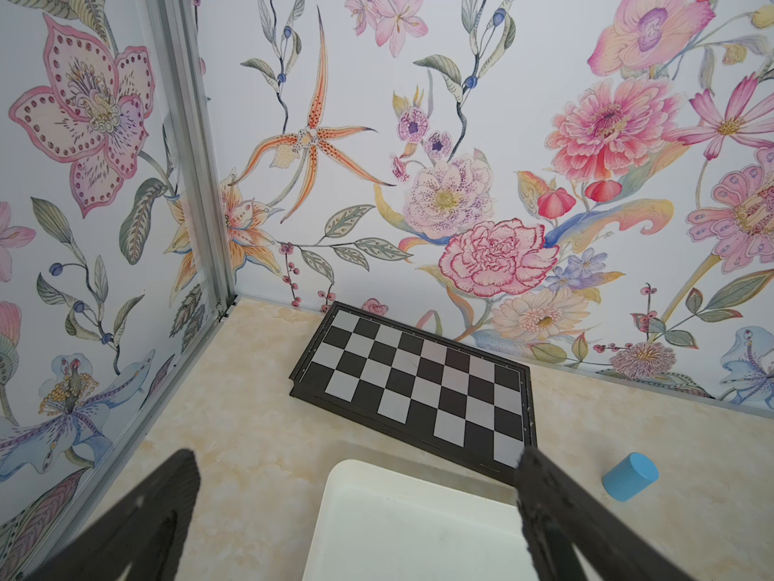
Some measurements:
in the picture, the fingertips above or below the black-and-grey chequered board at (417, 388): below
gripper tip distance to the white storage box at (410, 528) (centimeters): 31.9
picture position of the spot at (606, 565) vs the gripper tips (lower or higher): lower
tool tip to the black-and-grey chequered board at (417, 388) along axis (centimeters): 26.7
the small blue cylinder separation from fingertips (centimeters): 44.4
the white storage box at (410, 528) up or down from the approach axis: down
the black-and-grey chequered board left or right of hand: right
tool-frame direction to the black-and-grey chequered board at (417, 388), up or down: down
